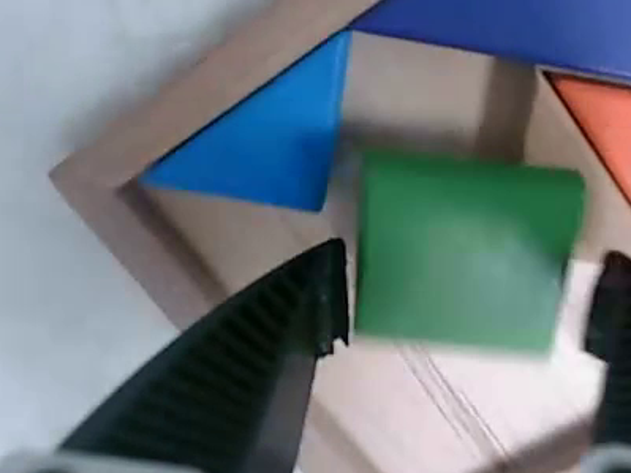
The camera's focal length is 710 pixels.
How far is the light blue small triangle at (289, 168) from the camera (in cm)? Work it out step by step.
Real size ≈ 2.3 cm
Edges: (242, 102), (318, 209)
Size in the image = √((318 - 242)² + (209 - 102)²) = 131 px
Distance from the camera = focal length · real size / size in the image = 710 · 2.3 / 131 = 12.5 cm
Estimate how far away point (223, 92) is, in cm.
12.4
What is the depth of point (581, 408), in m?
0.153
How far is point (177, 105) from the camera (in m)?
0.125
